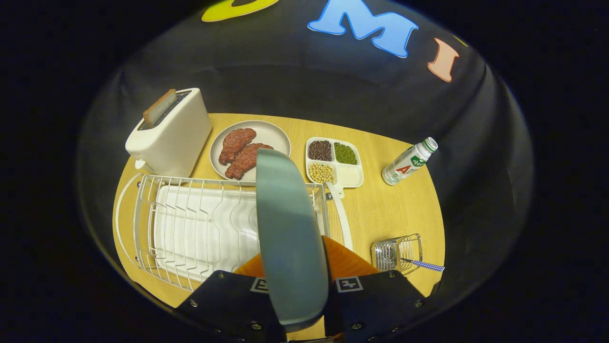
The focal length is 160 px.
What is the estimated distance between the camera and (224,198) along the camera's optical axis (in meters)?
0.28

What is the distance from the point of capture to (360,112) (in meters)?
0.57

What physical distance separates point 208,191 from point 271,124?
0.26m

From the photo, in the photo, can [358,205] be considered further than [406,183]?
No

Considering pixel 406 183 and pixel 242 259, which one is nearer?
pixel 242 259

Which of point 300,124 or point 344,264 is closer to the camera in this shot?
point 344,264

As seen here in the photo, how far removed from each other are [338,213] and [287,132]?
1.090 feet

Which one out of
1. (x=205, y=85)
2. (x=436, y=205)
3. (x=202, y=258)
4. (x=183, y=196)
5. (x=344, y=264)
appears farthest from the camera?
(x=436, y=205)

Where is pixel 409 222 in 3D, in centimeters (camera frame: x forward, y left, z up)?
(37.7, -30.1, -15.4)

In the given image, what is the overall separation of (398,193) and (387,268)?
269mm

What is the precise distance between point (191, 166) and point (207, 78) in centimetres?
36.5

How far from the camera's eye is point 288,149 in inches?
15.12

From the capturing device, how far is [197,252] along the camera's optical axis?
0.697 ft

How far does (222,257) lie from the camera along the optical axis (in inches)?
8.86

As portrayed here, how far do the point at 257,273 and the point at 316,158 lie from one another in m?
0.35

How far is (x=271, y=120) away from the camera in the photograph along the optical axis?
45.9 centimetres

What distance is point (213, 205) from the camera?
26.8 centimetres

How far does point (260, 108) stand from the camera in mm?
519

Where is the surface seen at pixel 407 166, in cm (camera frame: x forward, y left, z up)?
(34.8, -25.6, 3.2)

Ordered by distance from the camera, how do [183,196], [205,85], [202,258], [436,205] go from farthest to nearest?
1. [436,205]
2. [205,85]
3. [183,196]
4. [202,258]

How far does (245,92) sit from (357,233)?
23.66 inches

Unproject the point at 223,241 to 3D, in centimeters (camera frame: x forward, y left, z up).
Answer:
(24.2, 16.2, -14.0)

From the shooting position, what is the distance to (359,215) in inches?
14.08
